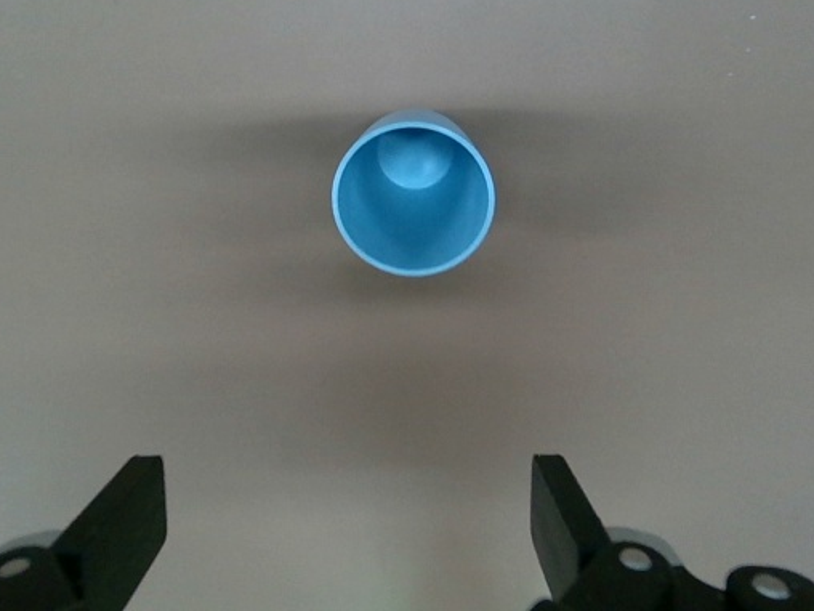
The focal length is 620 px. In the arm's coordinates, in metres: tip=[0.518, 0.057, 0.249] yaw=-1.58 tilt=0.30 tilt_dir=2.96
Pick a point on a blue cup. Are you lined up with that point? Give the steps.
Blue cup: pixel (414, 186)
Spot straight below the gripper: (391, 186)
Gap right in the image ≈ 0.014 m
Gap up in the image ≈ -0.004 m
Image right, in the arm's axes = (cos(yaw), sin(yaw)) = (cos(-1.58), sin(-1.58)) = (-0.009, -1.000)
Image up, in the arm's axes = (-sin(yaw), cos(yaw)) = (1.000, -0.009)
Move = gap right × image right + gap up × image up = 0.014 × (-0.009, -1.000) + (-0.004) × (1.000, -0.009) = (-0.004, -0.014) m
Target = tip + move = (0.518, 0.057) + (-0.004, -0.014) = (0.514, 0.043) m
Distance to move = √((-0.004)² + (-0.014)²) = 0.015 m
Lined up (within 0.02 m)? 0.015 < 0.02, so yes
